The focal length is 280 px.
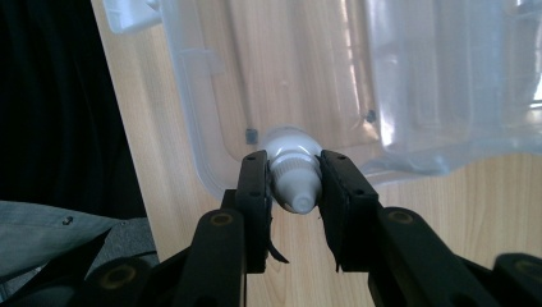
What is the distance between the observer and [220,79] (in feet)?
0.848

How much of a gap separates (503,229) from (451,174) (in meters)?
0.093

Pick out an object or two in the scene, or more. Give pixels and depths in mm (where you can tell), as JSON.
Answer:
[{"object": "small white bottle", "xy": [293, 172], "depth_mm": 95}, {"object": "clear plastic box", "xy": [211, 159]}, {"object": "wooden table", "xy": [147, 159], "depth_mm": 266}]

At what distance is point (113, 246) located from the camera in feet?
3.155

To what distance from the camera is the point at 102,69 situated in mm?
274

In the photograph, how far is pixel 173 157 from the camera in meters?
0.268

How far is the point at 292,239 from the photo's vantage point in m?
0.293

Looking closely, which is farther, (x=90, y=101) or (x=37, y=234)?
(x=37, y=234)

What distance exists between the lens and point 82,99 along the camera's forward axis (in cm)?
27.0

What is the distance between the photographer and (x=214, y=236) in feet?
0.206

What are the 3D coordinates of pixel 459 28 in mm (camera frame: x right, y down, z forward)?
(182, -120, 265)

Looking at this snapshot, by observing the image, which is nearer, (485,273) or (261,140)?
(485,273)

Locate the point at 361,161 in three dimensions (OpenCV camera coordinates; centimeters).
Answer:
(9.2, 0.9, 28.3)

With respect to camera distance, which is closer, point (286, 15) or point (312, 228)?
point (286, 15)

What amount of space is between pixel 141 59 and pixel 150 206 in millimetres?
140

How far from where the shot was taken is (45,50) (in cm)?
24.4

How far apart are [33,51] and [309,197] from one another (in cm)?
28.4

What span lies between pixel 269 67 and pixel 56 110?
20.4 cm
